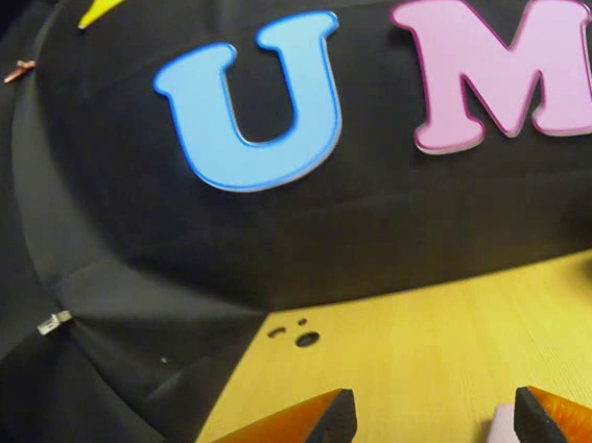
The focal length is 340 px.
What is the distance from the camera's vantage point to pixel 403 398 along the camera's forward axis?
357 mm

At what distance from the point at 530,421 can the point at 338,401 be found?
8.4cm

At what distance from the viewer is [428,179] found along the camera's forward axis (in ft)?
1.601

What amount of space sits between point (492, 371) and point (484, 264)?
0.251 meters

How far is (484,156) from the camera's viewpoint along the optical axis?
1.490 ft

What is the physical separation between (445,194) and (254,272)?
1.223 feet

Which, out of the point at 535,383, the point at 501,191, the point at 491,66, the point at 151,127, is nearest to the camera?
the point at 535,383

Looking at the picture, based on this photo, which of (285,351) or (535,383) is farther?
(285,351)

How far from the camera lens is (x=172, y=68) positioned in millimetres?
497

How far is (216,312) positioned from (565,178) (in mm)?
717

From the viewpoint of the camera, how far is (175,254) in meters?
0.616

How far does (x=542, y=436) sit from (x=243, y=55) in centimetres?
58.5

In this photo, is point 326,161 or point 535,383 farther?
point 326,161

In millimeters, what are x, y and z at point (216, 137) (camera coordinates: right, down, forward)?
(-138, -152, 524)

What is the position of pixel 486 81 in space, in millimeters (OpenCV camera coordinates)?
(266, -255, 411)

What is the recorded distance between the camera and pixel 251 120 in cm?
50.7

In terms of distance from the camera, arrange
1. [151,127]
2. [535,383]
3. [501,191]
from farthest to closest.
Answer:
[151,127] → [501,191] → [535,383]

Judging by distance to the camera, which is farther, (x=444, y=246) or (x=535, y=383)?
(x=444, y=246)

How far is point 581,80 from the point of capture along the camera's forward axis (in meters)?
0.358

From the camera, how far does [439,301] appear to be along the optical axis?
54.8 cm

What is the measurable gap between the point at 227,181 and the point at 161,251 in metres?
0.214

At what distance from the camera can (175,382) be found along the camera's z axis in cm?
58.7

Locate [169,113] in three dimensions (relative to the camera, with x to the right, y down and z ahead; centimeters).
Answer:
(-23.6, -20.6, 52.9)
